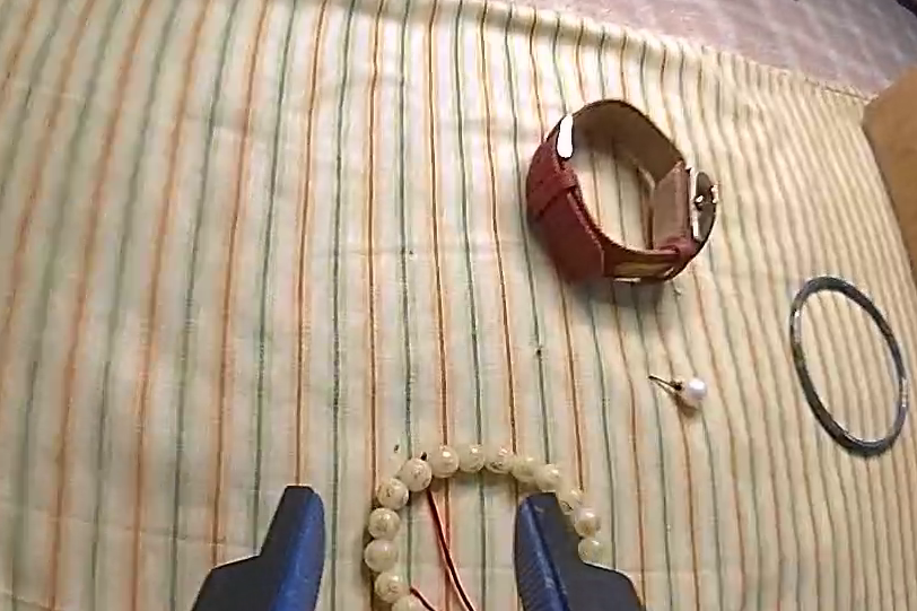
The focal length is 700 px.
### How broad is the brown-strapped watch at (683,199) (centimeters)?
~5.7 cm.

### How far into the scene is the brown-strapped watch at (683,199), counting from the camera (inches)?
~8.2 in.

